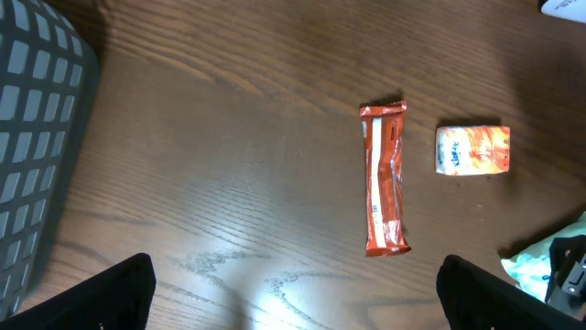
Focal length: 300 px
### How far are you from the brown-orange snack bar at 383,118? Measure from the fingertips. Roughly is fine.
28 cm

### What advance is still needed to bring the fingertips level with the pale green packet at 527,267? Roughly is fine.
20 cm

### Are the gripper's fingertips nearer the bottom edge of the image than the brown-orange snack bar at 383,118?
Yes

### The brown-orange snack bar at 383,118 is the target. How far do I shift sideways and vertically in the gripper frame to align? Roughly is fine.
Right by 10 cm, down by 3 cm

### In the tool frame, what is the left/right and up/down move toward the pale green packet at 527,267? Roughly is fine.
Right by 29 cm, down by 20 cm

